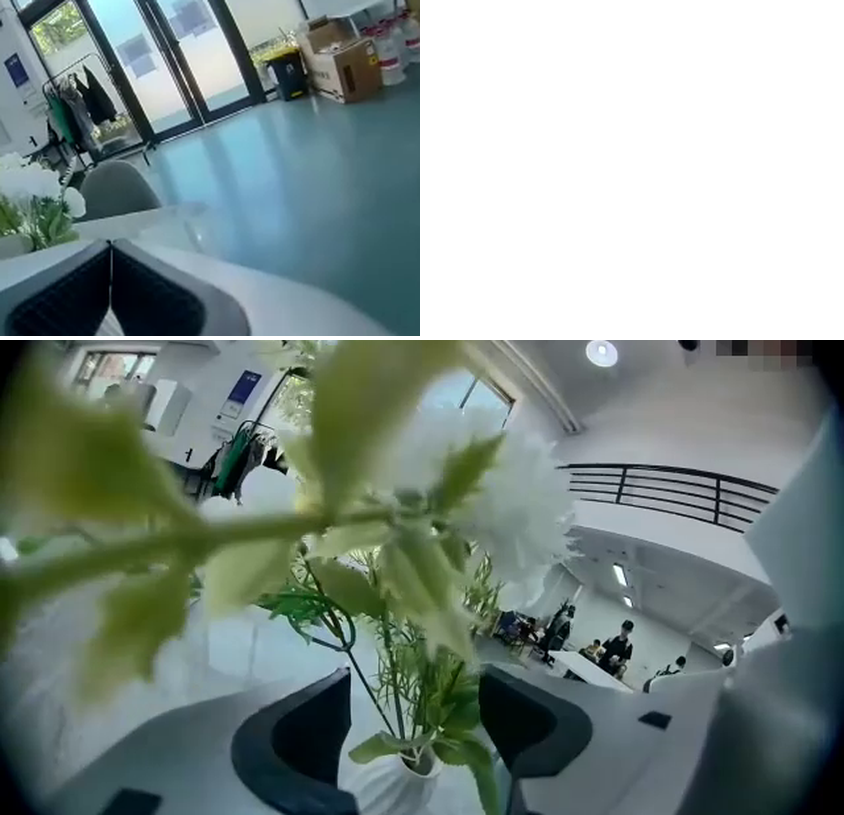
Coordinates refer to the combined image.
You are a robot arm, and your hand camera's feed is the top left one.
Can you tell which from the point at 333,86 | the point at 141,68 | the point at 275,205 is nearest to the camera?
the point at 275,205

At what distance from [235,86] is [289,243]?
2.405 metres

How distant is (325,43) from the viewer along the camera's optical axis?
7.803ft

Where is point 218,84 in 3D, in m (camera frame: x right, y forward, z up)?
(0.145, 3.175, 1.090)

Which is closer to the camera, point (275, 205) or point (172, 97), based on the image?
point (275, 205)

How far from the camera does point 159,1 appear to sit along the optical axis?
259.7 centimetres

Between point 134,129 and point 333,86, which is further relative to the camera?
point 134,129

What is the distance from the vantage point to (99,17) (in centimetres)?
256.4

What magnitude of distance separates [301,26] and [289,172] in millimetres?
1782

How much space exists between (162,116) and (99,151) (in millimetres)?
1170

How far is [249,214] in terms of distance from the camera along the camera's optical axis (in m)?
1.585

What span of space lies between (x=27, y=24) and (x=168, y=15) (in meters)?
2.129

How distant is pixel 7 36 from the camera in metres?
2.175

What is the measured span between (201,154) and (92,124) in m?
1.440

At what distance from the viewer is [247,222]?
5.020 feet

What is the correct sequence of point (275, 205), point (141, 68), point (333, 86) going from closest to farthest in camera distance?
point (275, 205) → point (333, 86) → point (141, 68)

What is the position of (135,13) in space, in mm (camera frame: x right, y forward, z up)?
(-842, 2620, 2011)

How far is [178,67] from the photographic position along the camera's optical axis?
3.010 meters

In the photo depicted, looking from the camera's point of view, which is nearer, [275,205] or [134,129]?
[275,205]

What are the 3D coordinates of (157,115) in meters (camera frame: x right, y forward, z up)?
(-0.703, 3.262, 0.737)

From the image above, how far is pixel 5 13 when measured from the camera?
2025 millimetres

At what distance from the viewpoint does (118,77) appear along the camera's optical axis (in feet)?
9.611

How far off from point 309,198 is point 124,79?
2.649 metres
